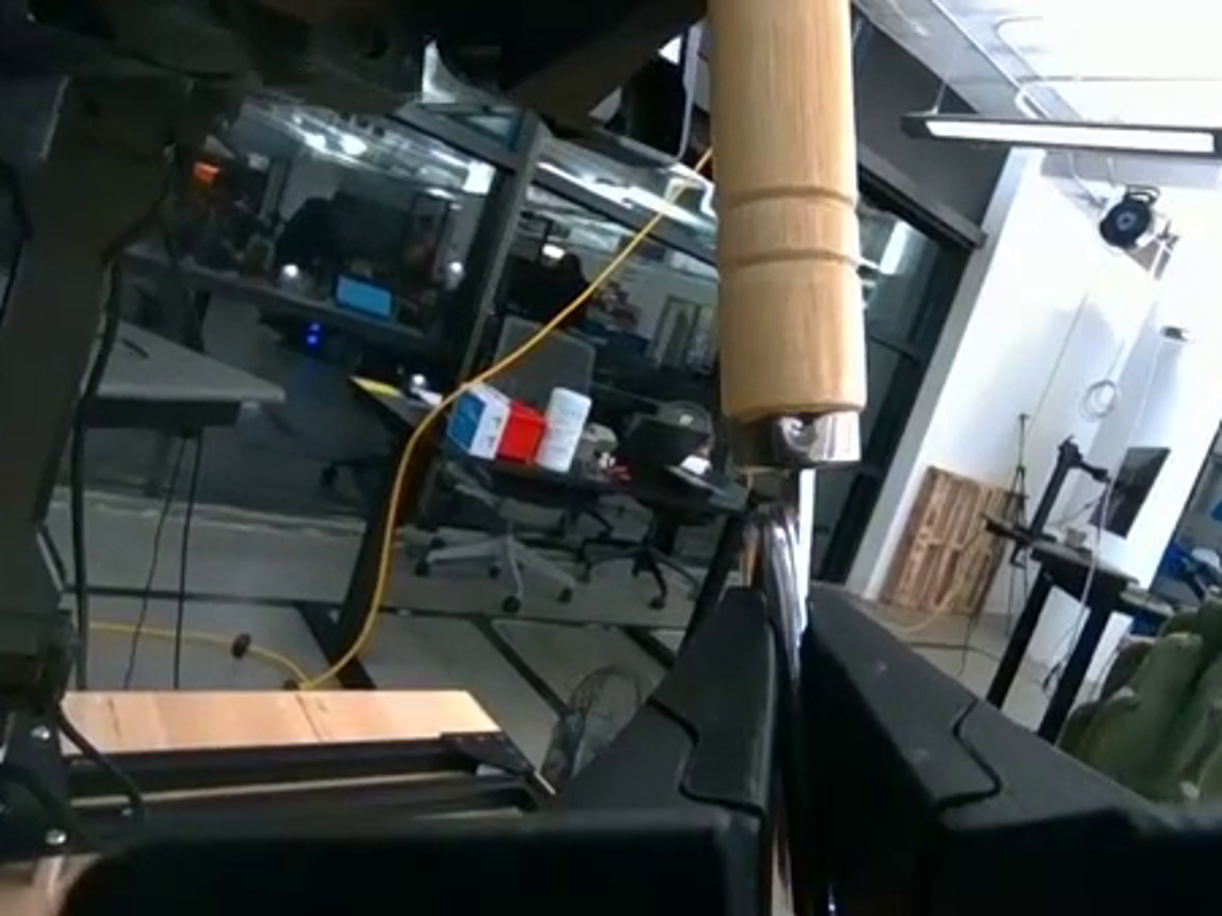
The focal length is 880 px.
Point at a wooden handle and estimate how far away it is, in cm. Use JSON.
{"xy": [789, 372], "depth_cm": 9.6}
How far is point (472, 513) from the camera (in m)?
4.063
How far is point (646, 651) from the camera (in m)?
3.684
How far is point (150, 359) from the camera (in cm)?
111.4
